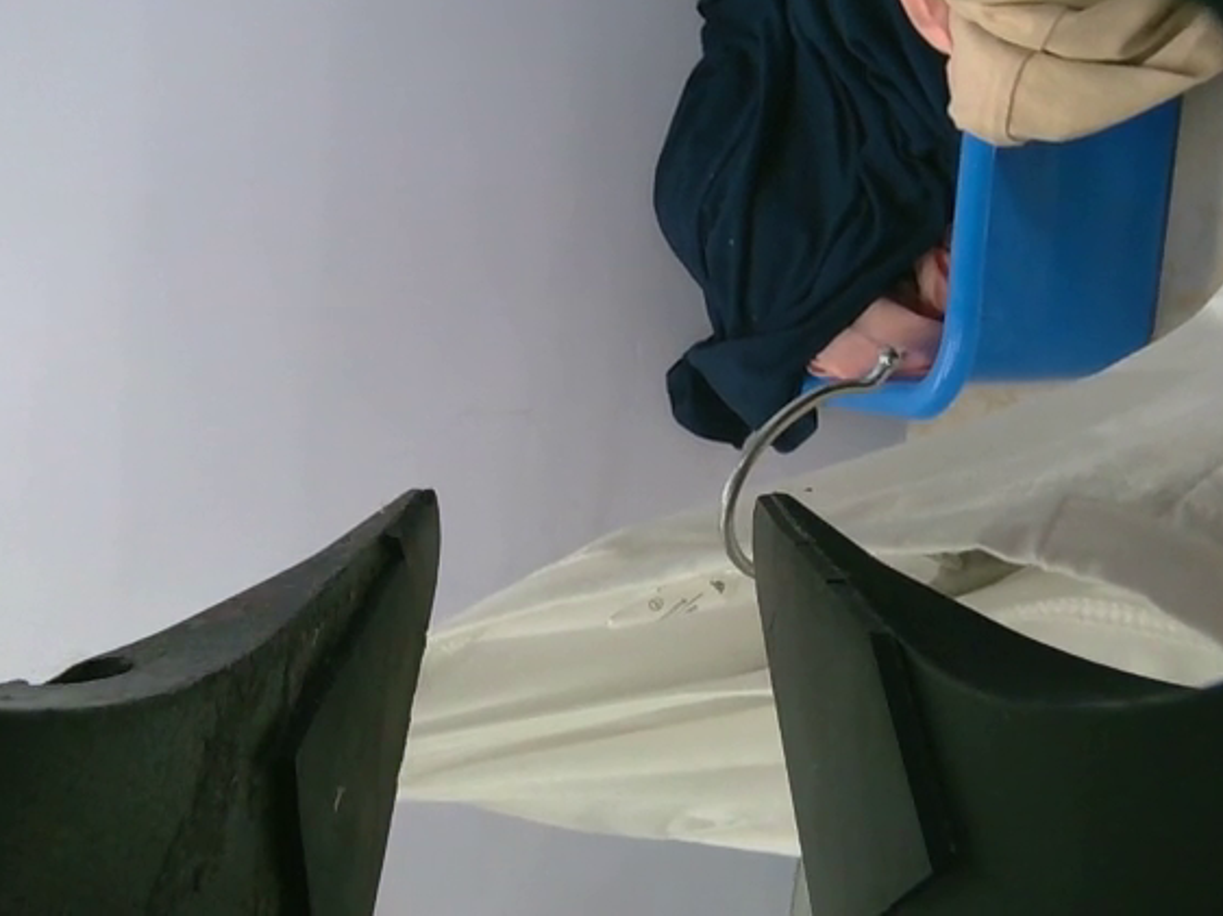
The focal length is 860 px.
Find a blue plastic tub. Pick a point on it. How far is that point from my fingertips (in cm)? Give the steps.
Where the fingertips would meet: pixel (598, 516), depth ≈ 14.9 cm
Blue plastic tub: pixel (1058, 240), depth ≈ 39.4 cm
Ahead = object depth − fingertip depth = 39.4 − 14.9 = 24.5 cm
Right of the fingertips ≈ 20.8 cm
Down from the fingertips ≈ -9.5 cm
Distance = √(ahead² + right² + down²) = √(24.5² + 20.8² + (-9.5)²) = 33.5 cm
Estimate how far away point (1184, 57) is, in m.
0.31
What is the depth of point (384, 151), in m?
0.64
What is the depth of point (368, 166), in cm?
63.5
